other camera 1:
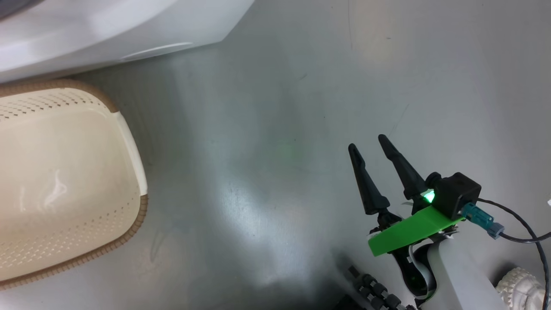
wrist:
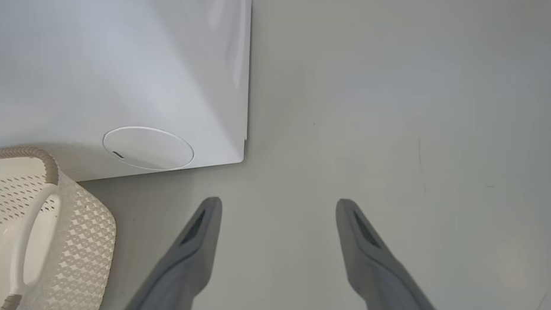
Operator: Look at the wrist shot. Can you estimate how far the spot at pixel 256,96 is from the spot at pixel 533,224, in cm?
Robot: 38.5
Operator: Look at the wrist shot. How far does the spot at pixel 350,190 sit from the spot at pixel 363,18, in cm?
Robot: 33.4
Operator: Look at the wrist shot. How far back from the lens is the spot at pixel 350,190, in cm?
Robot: 35.9
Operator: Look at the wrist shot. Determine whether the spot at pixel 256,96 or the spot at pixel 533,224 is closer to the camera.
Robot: spot at pixel 533,224
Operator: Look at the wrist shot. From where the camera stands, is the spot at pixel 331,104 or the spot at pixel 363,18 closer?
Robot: spot at pixel 331,104
